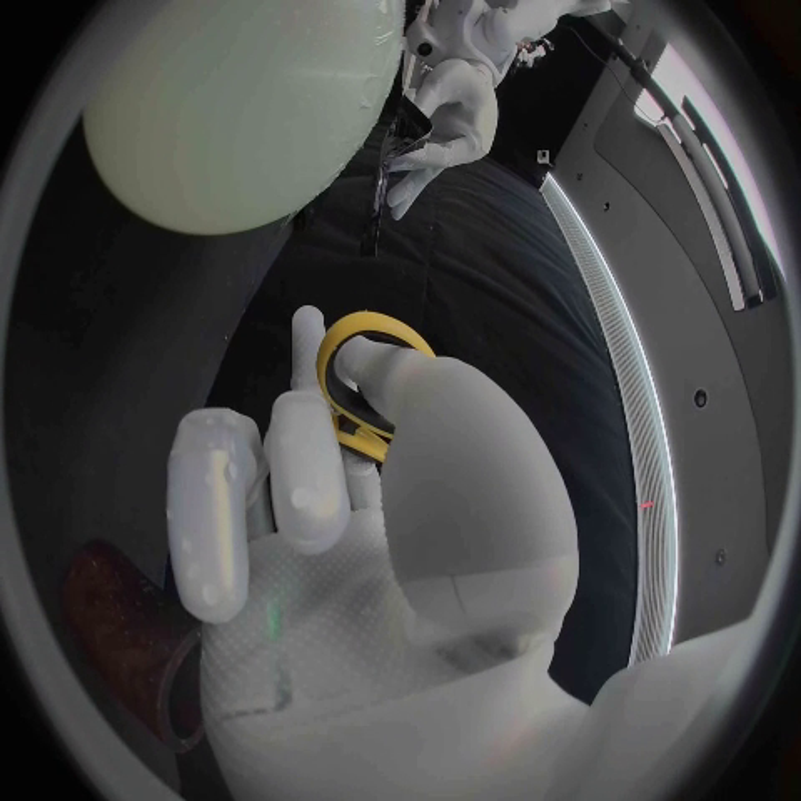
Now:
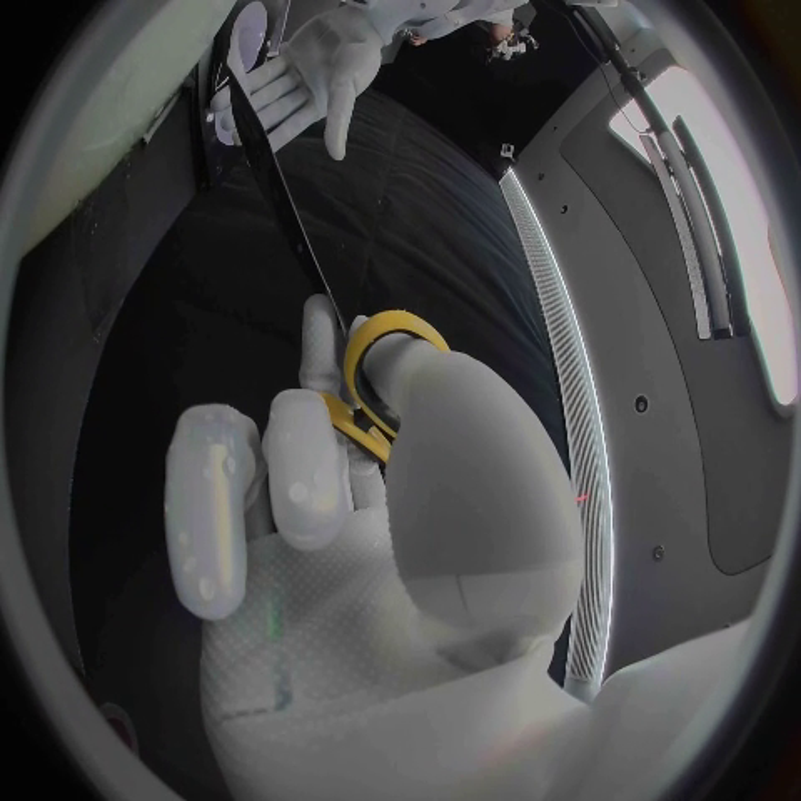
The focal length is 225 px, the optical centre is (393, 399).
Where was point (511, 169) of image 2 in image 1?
[550, 174]
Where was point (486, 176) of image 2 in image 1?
[527, 186]
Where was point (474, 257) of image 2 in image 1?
[525, 269]
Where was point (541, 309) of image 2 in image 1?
[595, 311]
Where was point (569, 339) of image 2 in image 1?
[626, 339]
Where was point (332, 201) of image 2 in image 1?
[390, 232]
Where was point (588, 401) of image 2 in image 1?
[648, 402]
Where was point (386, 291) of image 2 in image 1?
[446, 309]
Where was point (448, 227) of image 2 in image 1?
[496, 244]
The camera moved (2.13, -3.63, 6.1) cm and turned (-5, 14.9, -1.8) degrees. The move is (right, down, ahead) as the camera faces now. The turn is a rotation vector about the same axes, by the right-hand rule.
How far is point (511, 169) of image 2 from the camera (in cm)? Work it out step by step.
Match in image 1: (550, 174)
Lens distortion: too large to triangulate
Depth ≈ 173.1 cm
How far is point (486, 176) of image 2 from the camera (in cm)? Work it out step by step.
Match in image 1: (527, 186)
Lens distortion: too large to triangulate
Depth ≈ 173.9 cm
